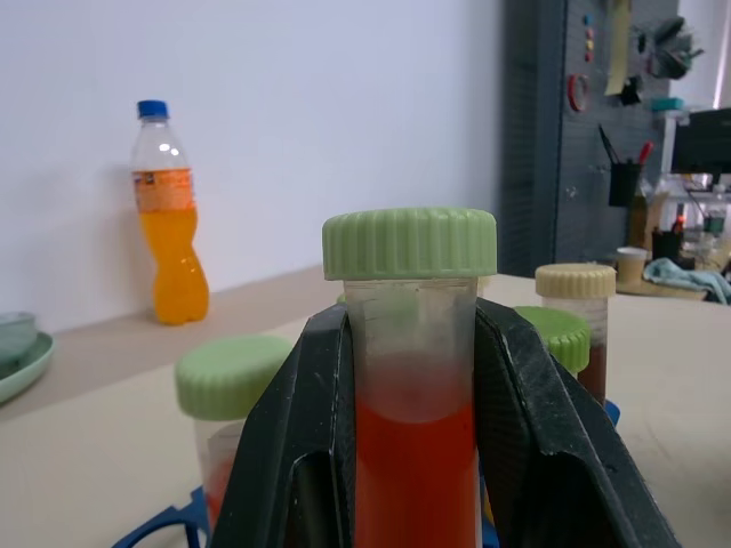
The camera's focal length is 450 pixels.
**If I'm looking through this camera, how far away is pixel 458,267? No need to be exact.**
Looks like 0.08 m.

**the depth at pixel 554,88? No need to be exact.**
Approximately 1.10 m.

**what is distance of pixel 218,429 to the camera
No need to be exact.**
Approximately 0.13 m.

**How far from the camera would you say pixel 475,465 is? No need to be exact.**
About 0.09 m from the camera.

**does pixel 186,376 exceed 0.056 m in distance from the camera**
Yes.

**depth from camera for pixel 406,427
No need to be exact.**
Maybe 0.09 m.

**Tell me the distance between pixel 218,429 and pixel 475,465. No need to be exact.**
About 0.07 m apart.

**Distance from camera to pixel 565,320: does it exceed 0.1 m?**
Yes.

